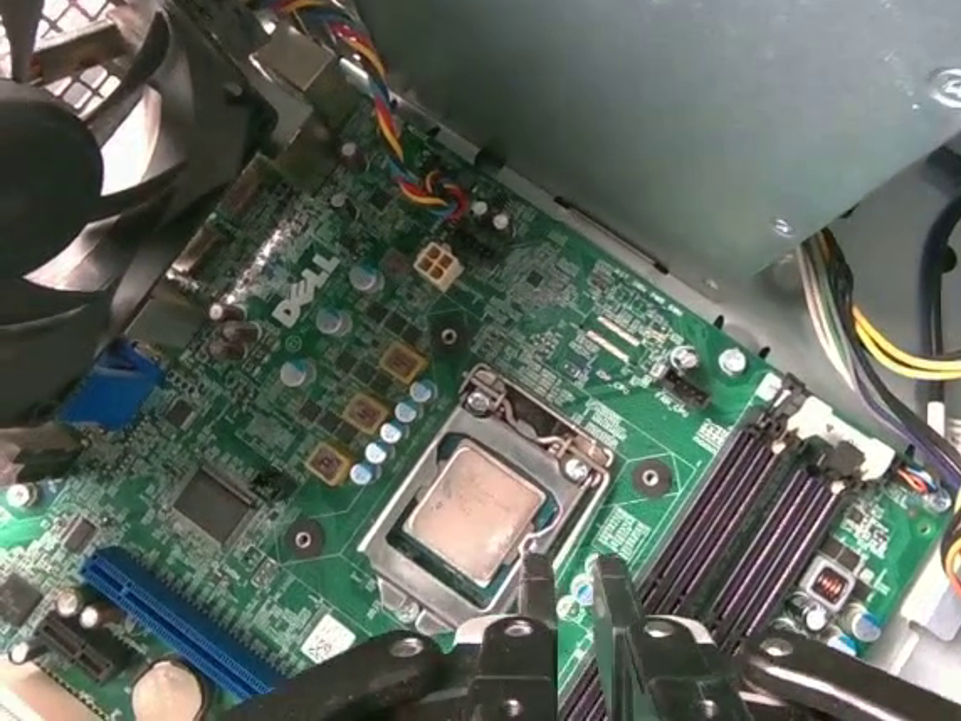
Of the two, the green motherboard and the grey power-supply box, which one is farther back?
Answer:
the green motherboard
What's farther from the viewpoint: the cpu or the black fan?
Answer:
the cpu
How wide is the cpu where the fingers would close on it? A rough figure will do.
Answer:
29 mm
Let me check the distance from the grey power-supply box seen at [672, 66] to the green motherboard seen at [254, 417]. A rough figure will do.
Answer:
160 mm
